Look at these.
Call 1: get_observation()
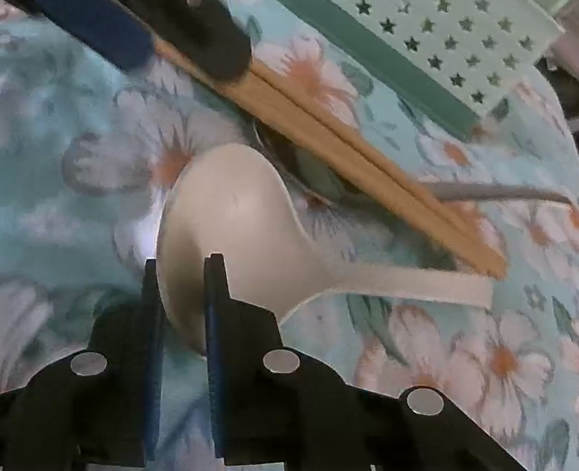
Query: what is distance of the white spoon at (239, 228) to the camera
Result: The camera is 13.3 cm from the white spoon at (239, 228).
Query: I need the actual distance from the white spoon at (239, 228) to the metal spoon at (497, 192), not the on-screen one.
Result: I get 18.5 cm.
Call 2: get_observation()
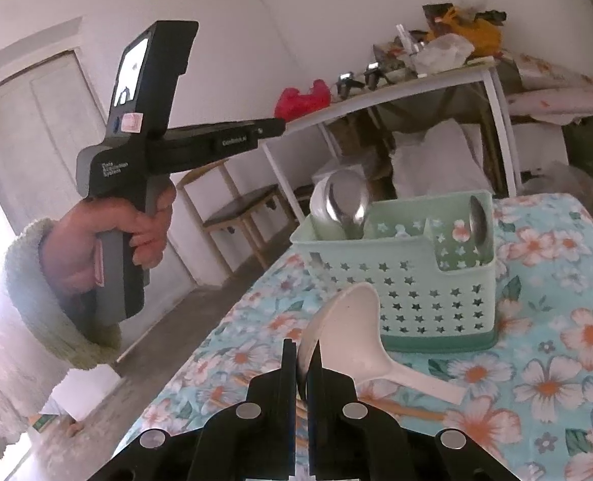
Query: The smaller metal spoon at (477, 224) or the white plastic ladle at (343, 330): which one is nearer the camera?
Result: That's the white plastic ladle.
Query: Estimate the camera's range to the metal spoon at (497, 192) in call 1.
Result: The depth is 25.4 cm.
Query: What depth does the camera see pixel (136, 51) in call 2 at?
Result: Looks like 15.6 cm.
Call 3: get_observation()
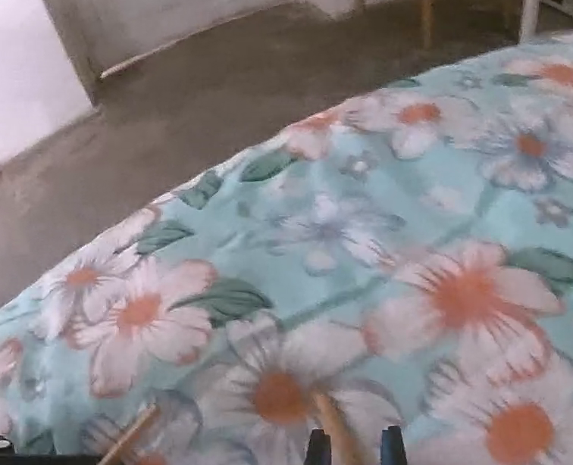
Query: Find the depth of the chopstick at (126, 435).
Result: Roughly 13.8 cm from the viewpoint.
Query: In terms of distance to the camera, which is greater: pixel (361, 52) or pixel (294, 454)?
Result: It's pixel (361, 52).
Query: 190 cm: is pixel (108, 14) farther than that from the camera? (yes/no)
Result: no
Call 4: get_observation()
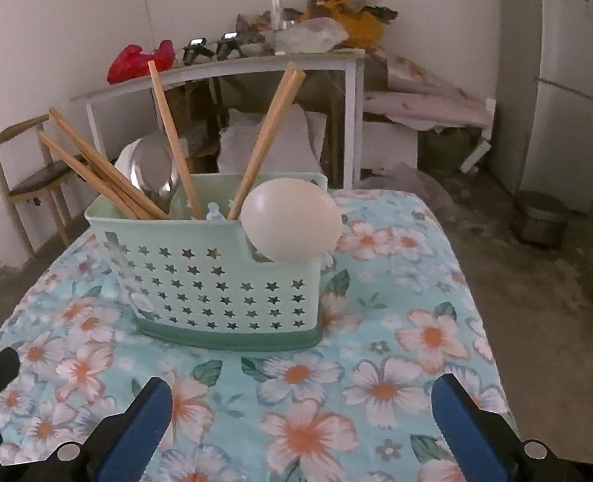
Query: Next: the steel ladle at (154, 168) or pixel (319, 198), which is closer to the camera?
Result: Pixel (319, 198) is closer.
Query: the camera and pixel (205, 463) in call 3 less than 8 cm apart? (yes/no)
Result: no
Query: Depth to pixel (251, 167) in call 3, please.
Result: About 22.7 cm from the camera.
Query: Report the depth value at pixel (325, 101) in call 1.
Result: Approximately 21.4 cm.
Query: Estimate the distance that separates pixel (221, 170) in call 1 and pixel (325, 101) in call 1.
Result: That's roughly 10.2 cm.
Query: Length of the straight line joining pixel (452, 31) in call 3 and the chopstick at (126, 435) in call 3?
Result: It comes to 147.0 cm.
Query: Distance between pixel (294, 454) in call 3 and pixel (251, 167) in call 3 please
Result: approx 14.2 cm
